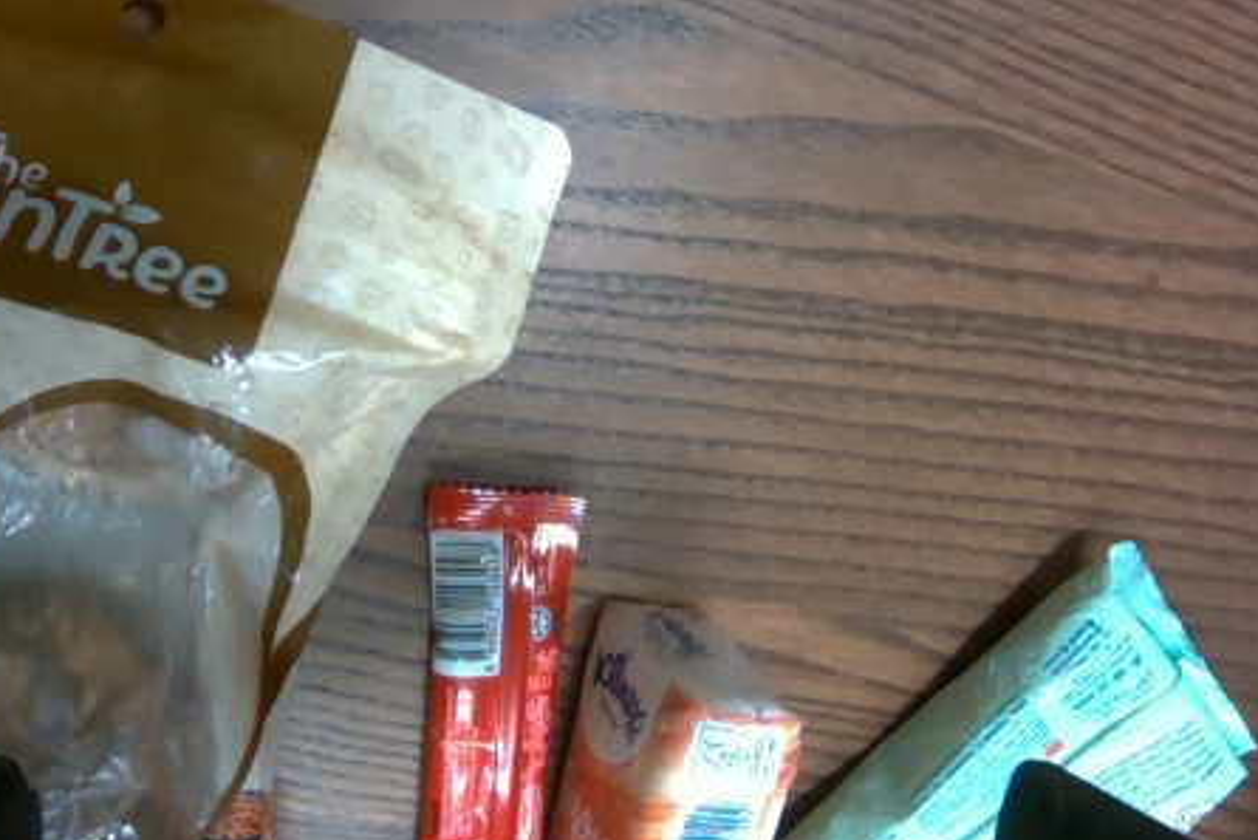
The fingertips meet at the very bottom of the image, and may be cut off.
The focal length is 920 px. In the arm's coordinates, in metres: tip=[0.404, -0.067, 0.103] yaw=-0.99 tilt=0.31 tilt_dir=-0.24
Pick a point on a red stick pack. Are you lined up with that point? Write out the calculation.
Red stick pack: pixel (498, 530)
Going straight down, the gripper lands at: (384, 521)
Offset right in the picture ~ 0.022 m
Offset up in the picture ~ 0.000 m
Picture right, in the arm's axes = (cos(yaw), sin(yaw)) = (cos(-0.99), sin(-0.99)) = (0.549, -0.836)
Picture up, in the arm's axes = (-sin(yaw), cos(yaw)) = (0.836, 0.549)
Move = offset right * picture right + offset up * picture up = 0.022 * (0.549, -0.836) + 0.000 * (0.836, 0.549) = (0.012, -0.018) m
Goal = tip + move = (0.404, -0.067) + (0.012, -0.018) = (0.416, -0.085) m
Distance to move = sqrt(0.012**2 + (-0.018)**2) = 0.022 m
Lined up (within 0.02 m)? 0.022 >= 0.02, so no
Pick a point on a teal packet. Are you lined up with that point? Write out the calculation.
Teal packet: pixel (1089, 697)
Going straight down, the gripper lands at: (384, 521)
Offset right in the picture ~ 0.169 m
Offset up in the picture ~ -0.047 m
Picture right, in the arm's axes = (cos(yaw), sin(yaw)) = (cos(-0.99), sin(-0.99)) = (0.549, -0.836)
Picture up, in the arm's axes = (-sin(yaw), cos(yaw)) = (0.836, 0.549)
Move = offset right * picture right + offset up * picture up = 0.169 * (0.549, -0.836) + (-0.047) * (0.836, 0.549) = (0.053, -0.167) m
Goal = tip + move = (0.404, -0.067) + (0.053, -0.167) = (0.457, -0.234) m
Distance to move = sqrt(0.053**2 + (-0.167)**2) = 0.175 m
Lined up (within 0.02 m)? 0.175 >= 0.02, so no
